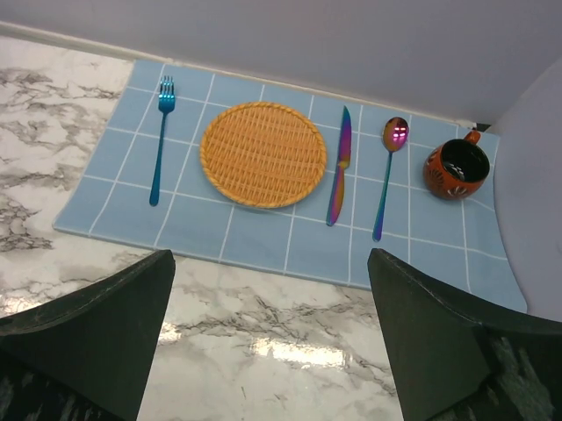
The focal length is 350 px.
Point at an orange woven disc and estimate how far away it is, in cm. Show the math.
Position in the image: (262, 157)
Edge pixels: (200, 154), (326, 154)
Size in pixels = 326 - 200 = 126 px
Actual size ≈ 17.6 cm
Distance from the camera = focal length · actual size / size in pixels = 350 · 17.6 / 126 = 48.9 cm
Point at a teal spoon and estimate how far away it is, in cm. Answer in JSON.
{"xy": [395, 135], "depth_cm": 52.6}
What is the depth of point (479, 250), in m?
0.48
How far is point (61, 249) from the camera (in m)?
0.42
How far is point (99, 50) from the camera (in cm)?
56.4
